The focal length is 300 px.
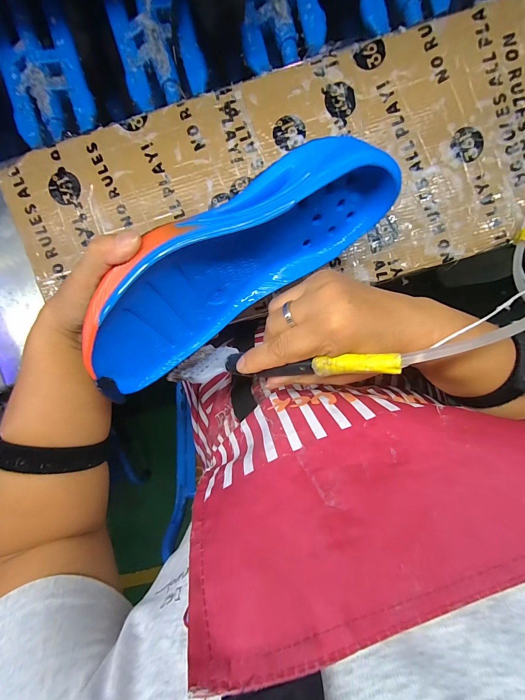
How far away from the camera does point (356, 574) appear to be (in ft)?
0.42

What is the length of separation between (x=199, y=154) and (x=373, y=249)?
0.21 meters

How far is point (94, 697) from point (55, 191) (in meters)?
0.41

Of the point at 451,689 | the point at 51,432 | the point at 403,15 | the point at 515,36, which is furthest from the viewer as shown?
the point at 403,15

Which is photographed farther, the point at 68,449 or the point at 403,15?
the point at 403,15

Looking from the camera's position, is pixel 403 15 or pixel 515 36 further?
pixel 403 15

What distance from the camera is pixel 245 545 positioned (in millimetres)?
148

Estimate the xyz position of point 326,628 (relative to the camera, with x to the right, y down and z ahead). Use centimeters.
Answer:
(2.5, 11.1, 11.8)

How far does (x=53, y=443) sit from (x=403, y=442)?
24.5 centimetres

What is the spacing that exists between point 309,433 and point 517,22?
450 mm

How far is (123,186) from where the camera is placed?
32.1cm

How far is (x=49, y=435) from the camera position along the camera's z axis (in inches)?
8.78

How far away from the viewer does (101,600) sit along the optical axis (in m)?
0.20

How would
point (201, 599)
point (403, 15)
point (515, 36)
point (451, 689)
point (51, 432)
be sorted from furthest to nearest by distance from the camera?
point (403, 15) → point (515, 36) → point (51, 432) → point (201, 599) → point (451, 689)

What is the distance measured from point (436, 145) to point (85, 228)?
38.5cm

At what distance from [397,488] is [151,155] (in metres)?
0.37

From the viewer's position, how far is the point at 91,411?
0.24 metres

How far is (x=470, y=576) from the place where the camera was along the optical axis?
12.1cm

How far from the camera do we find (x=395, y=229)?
318mm

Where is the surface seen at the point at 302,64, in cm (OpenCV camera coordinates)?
(4.1, -29.2, 30.3)

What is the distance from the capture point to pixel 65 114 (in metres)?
0.35

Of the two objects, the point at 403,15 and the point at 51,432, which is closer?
the point at 51,432

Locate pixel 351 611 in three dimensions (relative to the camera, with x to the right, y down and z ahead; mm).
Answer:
(36, 106, 120)
